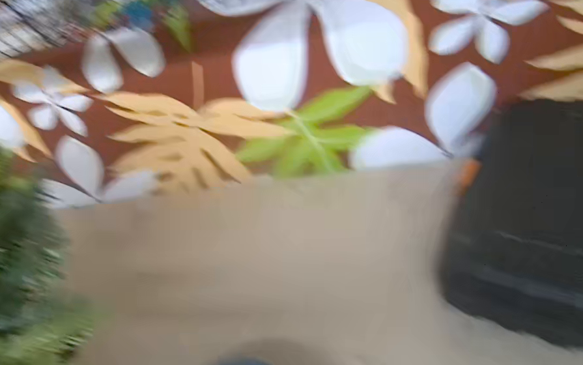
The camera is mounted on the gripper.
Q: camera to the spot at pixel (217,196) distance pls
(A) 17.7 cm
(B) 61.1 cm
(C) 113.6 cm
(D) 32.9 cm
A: B
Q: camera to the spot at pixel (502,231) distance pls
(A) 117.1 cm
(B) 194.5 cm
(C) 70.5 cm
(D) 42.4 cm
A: D
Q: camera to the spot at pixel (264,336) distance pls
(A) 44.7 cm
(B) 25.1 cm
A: A
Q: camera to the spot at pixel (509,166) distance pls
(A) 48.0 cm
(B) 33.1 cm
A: A
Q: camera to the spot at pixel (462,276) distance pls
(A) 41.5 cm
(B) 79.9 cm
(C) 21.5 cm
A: A
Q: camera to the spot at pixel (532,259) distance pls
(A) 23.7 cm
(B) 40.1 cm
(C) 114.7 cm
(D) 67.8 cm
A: B
